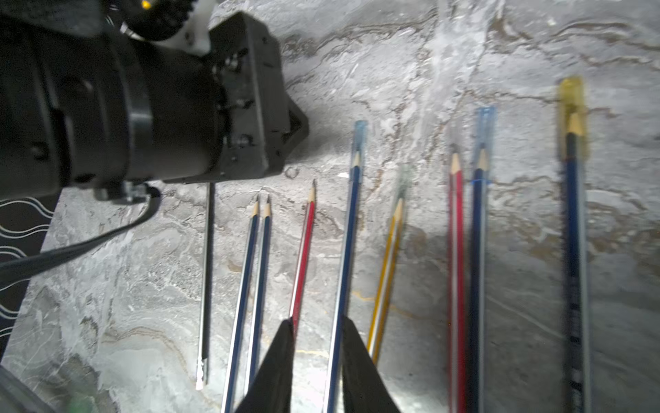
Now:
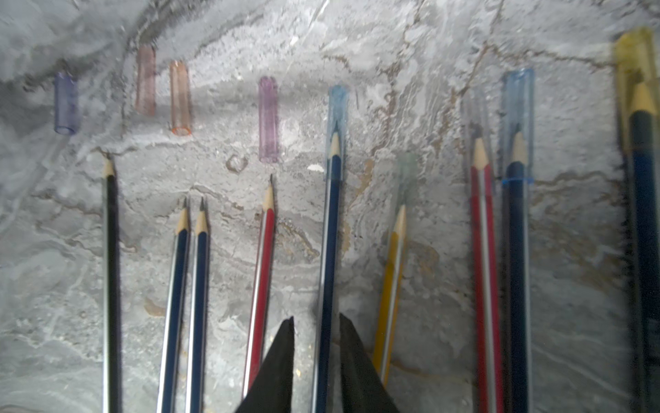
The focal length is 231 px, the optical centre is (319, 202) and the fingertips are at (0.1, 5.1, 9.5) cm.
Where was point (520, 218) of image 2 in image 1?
[479, 207]
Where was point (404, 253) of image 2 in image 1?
[400, 232]
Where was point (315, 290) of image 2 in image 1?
[339, 256]
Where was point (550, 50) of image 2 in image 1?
[513, 91]
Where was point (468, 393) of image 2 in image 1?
[442, 330]
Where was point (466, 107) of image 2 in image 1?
[448, 132]
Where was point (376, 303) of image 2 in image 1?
[380, 266]
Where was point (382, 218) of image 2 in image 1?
[388, 208]
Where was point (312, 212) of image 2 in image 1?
[340, 204]
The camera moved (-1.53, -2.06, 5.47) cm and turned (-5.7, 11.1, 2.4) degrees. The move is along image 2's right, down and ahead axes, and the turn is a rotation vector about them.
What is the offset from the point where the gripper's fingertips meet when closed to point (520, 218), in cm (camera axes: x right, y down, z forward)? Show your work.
In image 1: (479, 207)
Lens distortion: small
Corrected for the turn = (479, 207) rotated by (5.7, -11.1, -2.4) degrees = (420, 179)
Shift in x = 420 - 520 = -100 px
Pixels from centre = 420 - 319 = 101 px
Depth = (focal length * move right - pixels from centre * move ahead) / shift = (231 * (-1.53) - 101 * 5.47) / (-100) = (-353.43 - 552.47) / (-100) = -905.9 / (-100) = 9.1 cm
Right of the camera = (x - centre x) * depth / focal length = (520 - 319) * 9.1 / 231 = 7.9 cm
Down from the camera = (y - centre y) * depth / focal length = (218 - 202) * 9.1 / 231 = 0.6 cm
Offset = (right, down, depth) - fingertips = (7.9, 0.6, 9.1) - (0.1, 5.1, 9.5) = (7.8, -4.5, -0.4) cm
Between the fingers? no
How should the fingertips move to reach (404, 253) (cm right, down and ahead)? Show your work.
In image 1: (400, 232)
Lens distortion: small
Corrected for the turn = (400, 232) rotated by (5.7, -11.1, -2.4) degrees = (353, 206)
Shift in x = 353 - 404 = -51 px
Pixels from centre = 353 - 319 = 34 px
Depth = (focal length * move right - pixels from centre * move ahead) / shift = (231 * (-1.53) - 34 * 5.47) / (-51) = (-353.43 - 185.98) / (-51) = -539.41 / (-51) = 10.6 cm
Right of the camera = (x - centre x) * depth / focal length = (404 - 319) * 10.6 / 231 = 3.9 cm
Down from the camera = (y - centre y) * depth / focal length = (253 - 202) * 10.6 / 231 = 2.3 cm
Offset = (right, down, depth) - fingertips = (3.9, 2.3, 10.6) - (0.1, 5.1, 9.5) = (3.8, -2.8, 1.1) cm
Between the fingers? no
